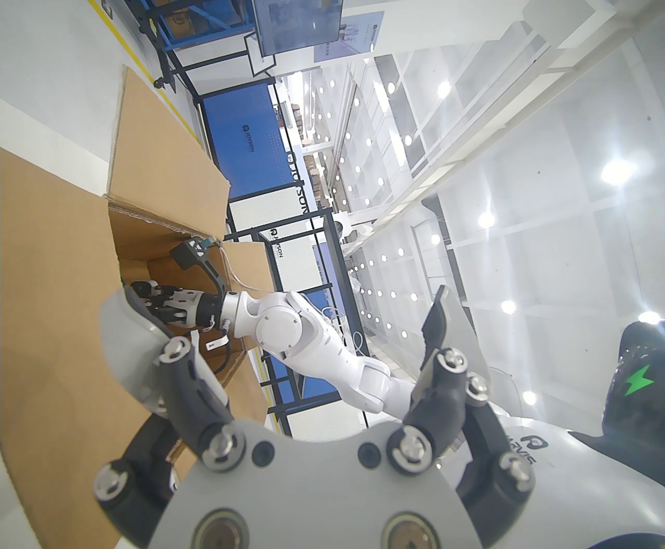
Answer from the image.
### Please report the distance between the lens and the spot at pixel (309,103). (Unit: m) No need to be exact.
5.2 metres from the camera.

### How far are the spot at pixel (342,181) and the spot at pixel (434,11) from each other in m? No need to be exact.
Approximately 3.8 metres.

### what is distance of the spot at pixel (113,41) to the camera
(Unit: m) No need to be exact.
Looks like 1.5 metres.

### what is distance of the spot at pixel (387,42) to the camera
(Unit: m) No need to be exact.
3.0 metres.

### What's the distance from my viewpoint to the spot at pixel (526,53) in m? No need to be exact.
2.9 metres or so.

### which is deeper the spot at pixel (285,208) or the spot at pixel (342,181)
It's the spot at pixel (342,181).

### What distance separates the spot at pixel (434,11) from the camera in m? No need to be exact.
Looks like 2.6 metres.

